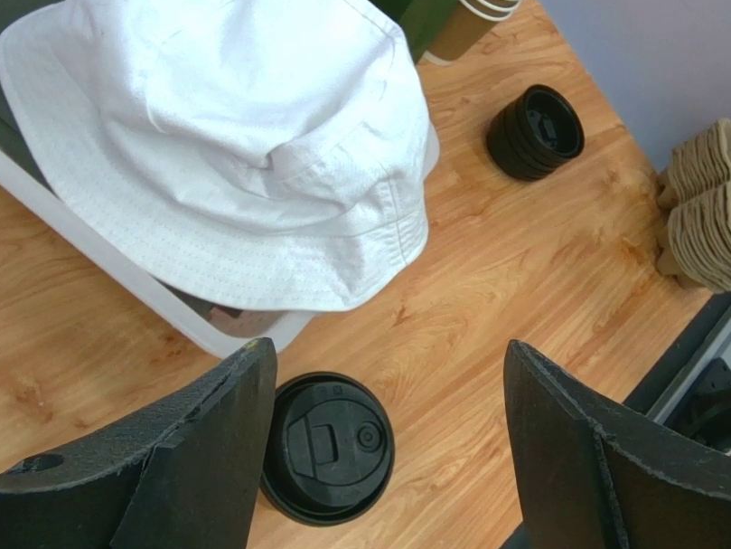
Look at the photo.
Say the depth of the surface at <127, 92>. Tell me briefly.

About 0.274 m from the camera.

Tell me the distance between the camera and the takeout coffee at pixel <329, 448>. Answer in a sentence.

The camera is 0.337 m from the takeout coffee at pixel <329, 448>.

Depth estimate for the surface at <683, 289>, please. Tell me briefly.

About 0.728 m from the camera.

